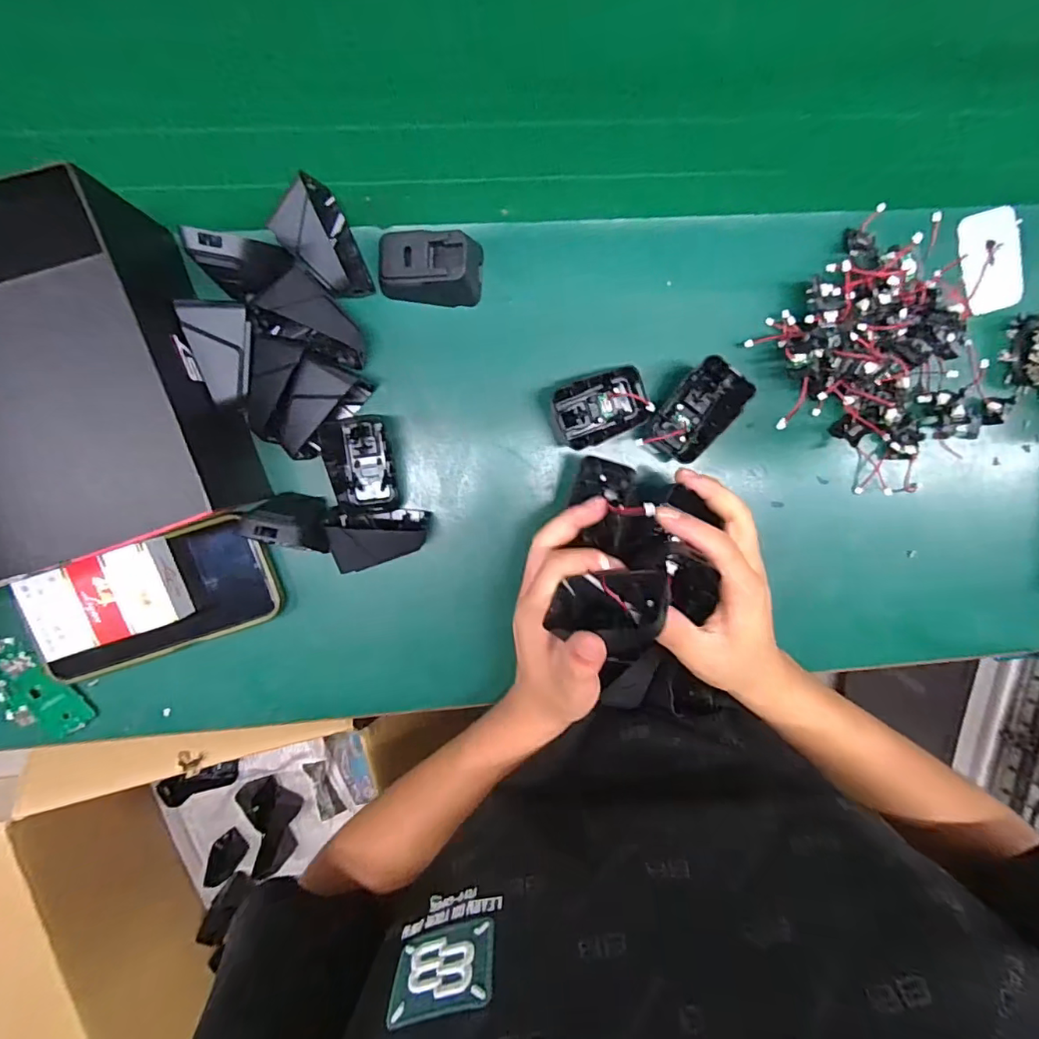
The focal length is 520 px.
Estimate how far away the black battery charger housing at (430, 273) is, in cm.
34.1
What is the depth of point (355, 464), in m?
0.341
